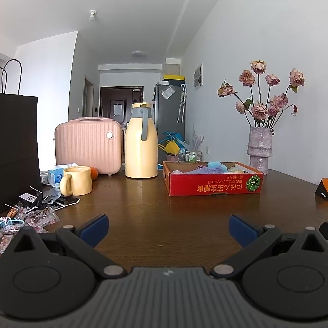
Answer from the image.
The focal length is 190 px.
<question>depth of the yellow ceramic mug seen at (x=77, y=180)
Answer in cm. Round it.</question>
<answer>54 centimetres</answer>
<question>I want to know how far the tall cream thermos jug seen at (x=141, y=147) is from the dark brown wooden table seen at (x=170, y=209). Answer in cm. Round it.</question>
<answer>34 centimetres</answer>
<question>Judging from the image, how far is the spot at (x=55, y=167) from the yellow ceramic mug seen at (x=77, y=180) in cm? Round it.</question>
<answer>15 centimetres</answer>
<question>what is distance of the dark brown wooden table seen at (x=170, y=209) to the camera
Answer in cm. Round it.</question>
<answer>48 centimetres</answer>
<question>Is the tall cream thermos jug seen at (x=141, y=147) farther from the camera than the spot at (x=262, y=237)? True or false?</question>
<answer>true</answer>
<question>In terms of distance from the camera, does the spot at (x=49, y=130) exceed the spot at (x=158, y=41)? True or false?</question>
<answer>false</answer>
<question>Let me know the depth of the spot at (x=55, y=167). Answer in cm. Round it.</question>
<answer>60 centimetres</answer>
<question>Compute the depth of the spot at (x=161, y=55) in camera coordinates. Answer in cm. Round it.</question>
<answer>376 centimetres</answer>
